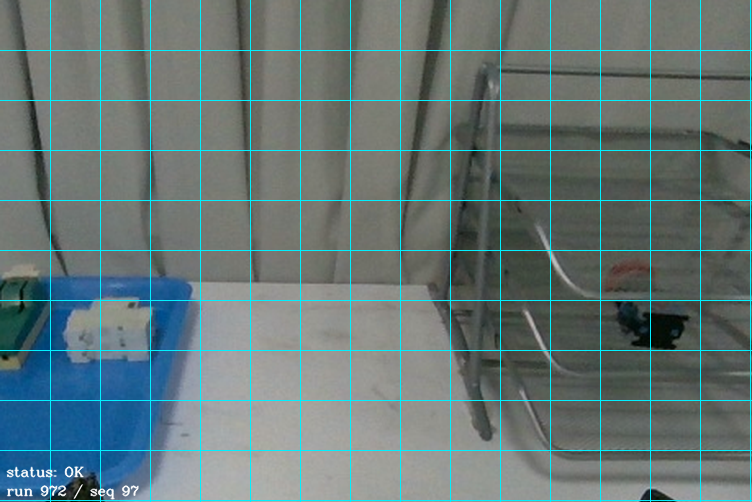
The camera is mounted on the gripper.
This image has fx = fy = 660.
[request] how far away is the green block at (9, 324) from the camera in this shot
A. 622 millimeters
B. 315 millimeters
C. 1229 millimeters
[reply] A. 622 millimeters
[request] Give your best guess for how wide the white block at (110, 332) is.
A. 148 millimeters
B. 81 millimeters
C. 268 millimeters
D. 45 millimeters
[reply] B. 81 millimeters
